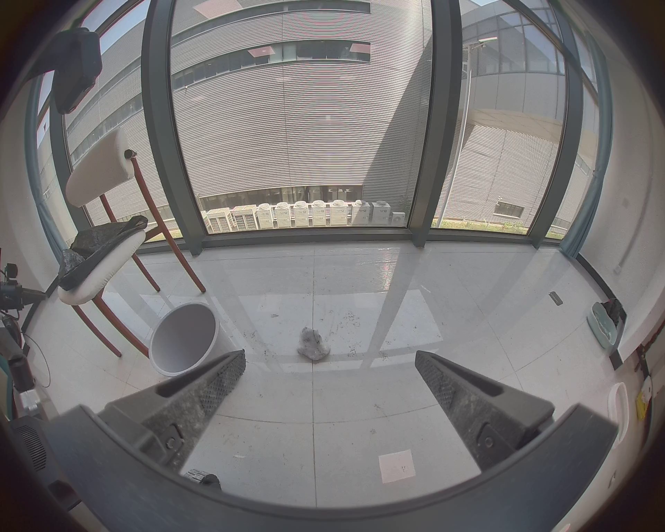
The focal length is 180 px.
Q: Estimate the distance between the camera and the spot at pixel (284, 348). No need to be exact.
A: 606 mm.
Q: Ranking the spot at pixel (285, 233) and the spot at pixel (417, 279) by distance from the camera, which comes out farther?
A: The spot at pixel (285, 233).
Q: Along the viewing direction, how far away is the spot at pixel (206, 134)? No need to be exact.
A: 734 mm.
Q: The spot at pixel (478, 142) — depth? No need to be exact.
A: 793 mm.
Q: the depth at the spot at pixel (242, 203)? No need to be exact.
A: 1020 mm.
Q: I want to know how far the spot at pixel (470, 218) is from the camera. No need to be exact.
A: 1136 mm.
